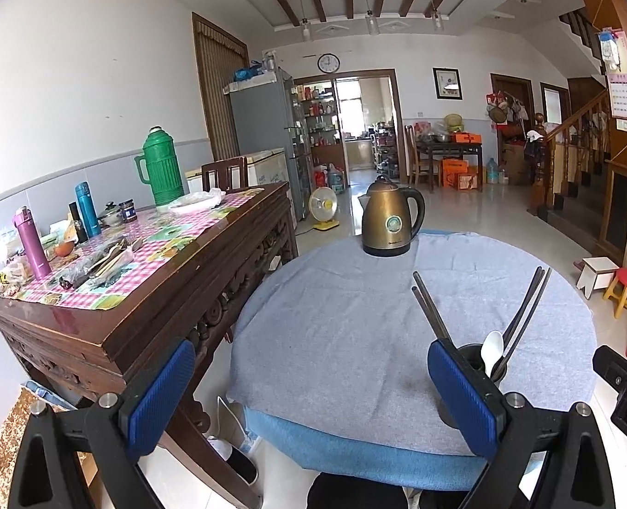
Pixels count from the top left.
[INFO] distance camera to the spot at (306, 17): 2920 mm
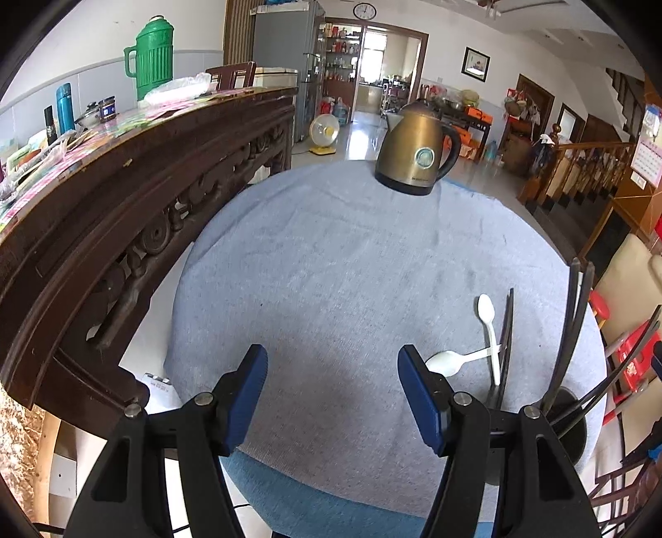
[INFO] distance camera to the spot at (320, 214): 442 mm
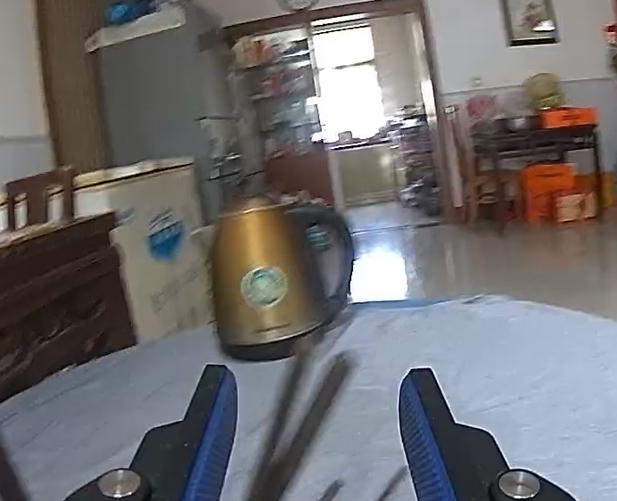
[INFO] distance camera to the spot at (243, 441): 481 mm
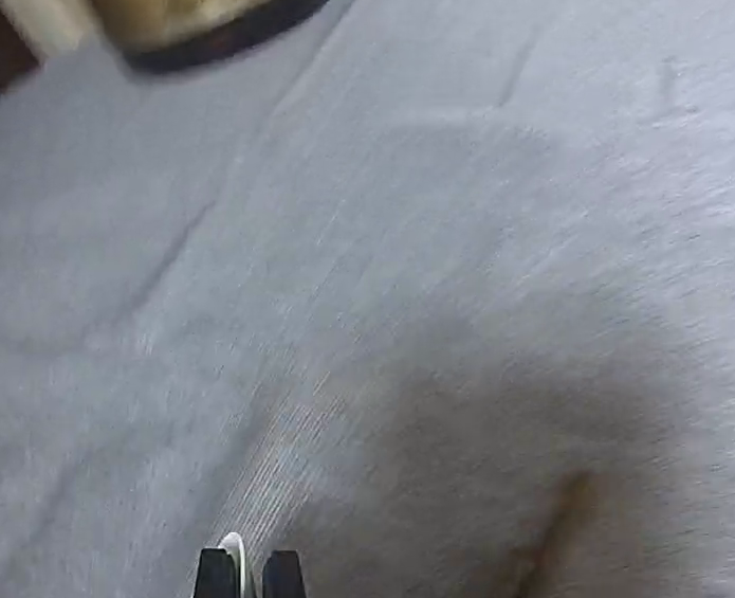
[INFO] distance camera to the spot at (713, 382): 137 mm
